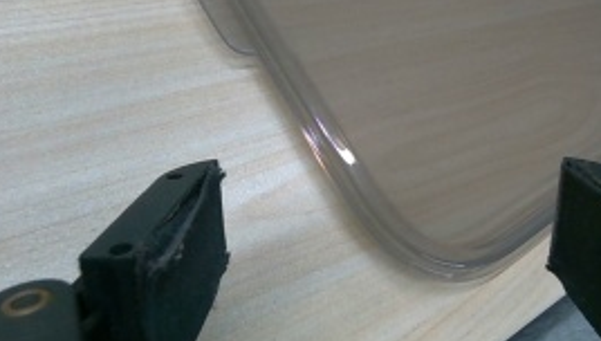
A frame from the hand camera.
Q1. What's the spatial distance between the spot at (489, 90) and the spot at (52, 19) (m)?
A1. 0.158 metres

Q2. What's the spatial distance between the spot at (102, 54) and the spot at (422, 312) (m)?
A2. 0.121 metres

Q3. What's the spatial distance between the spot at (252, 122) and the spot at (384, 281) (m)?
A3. 0.063 metres

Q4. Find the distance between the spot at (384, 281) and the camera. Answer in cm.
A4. 14.3 centimetres

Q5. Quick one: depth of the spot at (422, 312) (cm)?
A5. 14.3 centimetres

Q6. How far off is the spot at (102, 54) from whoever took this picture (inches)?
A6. 5.8 inches

